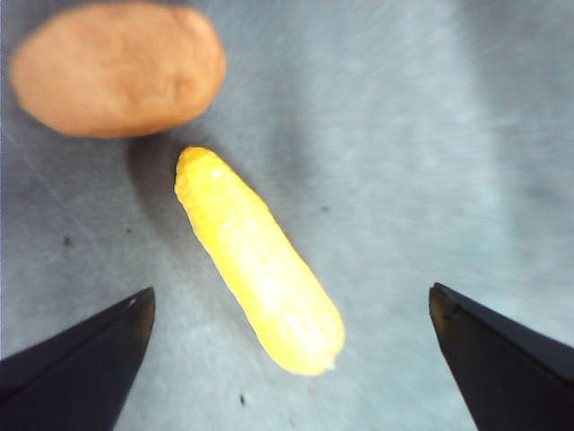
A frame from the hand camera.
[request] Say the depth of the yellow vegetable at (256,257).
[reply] ~202 mm
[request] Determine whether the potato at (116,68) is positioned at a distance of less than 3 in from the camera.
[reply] no
